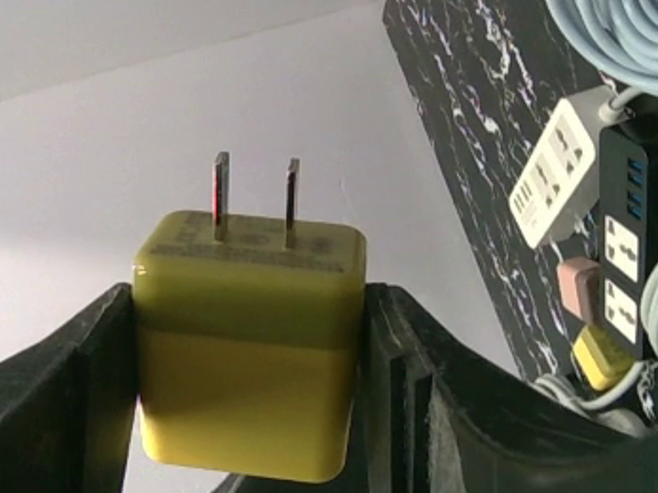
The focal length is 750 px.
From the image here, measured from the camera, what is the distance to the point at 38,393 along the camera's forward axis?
0.282 ft

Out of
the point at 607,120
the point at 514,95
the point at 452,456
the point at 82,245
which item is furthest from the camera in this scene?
the point at 82,245

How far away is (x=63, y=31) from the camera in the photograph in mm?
793

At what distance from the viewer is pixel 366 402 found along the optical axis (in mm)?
139

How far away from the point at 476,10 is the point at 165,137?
0.407 meters

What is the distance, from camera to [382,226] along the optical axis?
2.876 ft

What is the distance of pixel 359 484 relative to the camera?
0.639 feet

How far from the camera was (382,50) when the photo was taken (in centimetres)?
92.4

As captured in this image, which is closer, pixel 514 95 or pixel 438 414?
pixel 438 414

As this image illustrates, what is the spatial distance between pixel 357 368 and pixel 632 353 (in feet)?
1.366

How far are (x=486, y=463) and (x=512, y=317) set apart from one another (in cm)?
74.5

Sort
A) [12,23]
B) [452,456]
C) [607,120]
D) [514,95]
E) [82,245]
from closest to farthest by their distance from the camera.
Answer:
[452,456], [607,120], [514,95], [12,23], [82,245]

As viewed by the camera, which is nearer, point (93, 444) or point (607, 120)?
point (93, 444)

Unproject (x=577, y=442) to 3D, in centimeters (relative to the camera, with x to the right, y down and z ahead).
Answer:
(2.3, 1.8, 7.1)

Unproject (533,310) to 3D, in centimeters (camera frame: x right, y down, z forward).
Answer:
(19.5, 6.0, 72.7)

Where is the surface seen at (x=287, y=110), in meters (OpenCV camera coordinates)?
(-0.051, -0.165, 0.902)

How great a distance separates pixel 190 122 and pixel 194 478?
1.337 feet

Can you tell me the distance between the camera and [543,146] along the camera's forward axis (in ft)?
1.755

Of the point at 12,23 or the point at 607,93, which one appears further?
the point at 12,23

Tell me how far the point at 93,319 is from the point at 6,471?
4.7 cm

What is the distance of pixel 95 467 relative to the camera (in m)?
0.103

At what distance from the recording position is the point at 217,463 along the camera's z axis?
0.143 metres

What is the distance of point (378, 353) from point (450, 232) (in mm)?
763
